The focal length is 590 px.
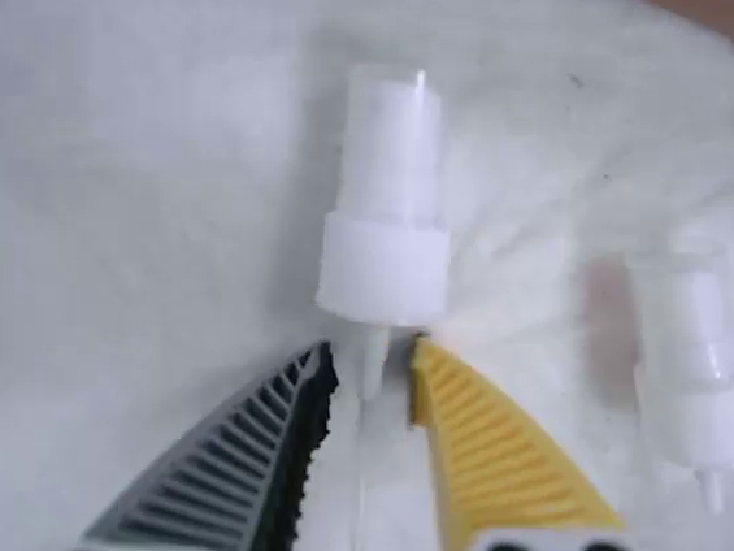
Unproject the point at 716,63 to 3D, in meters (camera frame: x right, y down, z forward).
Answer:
(0.080, -0.049, 0.133)

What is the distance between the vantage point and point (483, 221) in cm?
13.9

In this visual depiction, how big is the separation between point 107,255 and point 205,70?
47mm

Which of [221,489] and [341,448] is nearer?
[221,489]

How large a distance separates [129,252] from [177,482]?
2.48 inches

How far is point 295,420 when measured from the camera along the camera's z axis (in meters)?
0.11

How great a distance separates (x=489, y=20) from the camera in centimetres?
12.8

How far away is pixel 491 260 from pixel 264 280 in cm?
5.5

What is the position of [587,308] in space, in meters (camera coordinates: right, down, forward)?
(0.055, 0.008, 0.146)

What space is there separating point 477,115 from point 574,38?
0.03 m

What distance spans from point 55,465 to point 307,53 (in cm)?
11.6

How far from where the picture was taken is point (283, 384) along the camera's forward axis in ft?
0.38

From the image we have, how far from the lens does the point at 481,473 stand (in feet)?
0.31

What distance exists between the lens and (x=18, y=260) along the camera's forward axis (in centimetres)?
13.3

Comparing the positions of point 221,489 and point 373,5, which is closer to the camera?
point 221,489

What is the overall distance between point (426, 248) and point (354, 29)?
0.05 m

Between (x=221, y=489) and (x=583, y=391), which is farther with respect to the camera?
(x=583, y=391)

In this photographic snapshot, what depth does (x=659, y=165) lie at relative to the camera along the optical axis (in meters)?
0.14

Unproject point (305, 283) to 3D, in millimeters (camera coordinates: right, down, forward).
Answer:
(-15, 2, 140)

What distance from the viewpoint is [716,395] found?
0.451 ft

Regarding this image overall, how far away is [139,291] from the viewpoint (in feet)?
0.45
